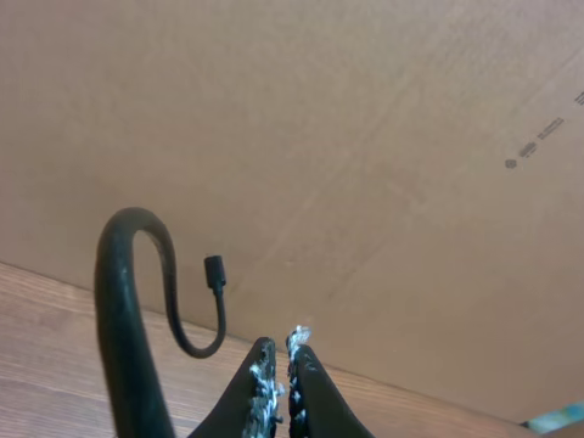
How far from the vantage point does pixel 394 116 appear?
1.500 ft

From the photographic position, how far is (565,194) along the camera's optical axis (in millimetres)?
519

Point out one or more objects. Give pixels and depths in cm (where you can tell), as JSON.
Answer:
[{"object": "cable", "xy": [119, 318]}, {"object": "cardboard wall", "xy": [388, 145], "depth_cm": 48.2}, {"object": "small plug", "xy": [215, 270]}]

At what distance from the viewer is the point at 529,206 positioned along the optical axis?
21.05 inches

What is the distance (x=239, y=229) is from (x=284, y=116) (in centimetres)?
18.7

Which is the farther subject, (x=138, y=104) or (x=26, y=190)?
(x=26, y=190)

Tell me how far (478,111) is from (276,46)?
9.42 inches

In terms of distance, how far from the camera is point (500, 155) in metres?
0.487

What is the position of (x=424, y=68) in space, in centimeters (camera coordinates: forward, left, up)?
(42.3, -14.1, 16.1)

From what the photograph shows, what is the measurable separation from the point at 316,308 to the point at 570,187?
0.412 metres

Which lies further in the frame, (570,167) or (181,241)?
(181,241)

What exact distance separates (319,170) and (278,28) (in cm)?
17.6

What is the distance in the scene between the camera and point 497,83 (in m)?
0.430

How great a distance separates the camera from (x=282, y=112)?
0.458 meters

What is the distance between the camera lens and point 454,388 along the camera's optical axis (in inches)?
33.49

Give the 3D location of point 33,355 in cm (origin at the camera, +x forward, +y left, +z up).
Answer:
(55.4, 36.7, -19.4)

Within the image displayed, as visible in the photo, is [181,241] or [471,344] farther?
[471,344]

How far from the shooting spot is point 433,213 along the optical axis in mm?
547
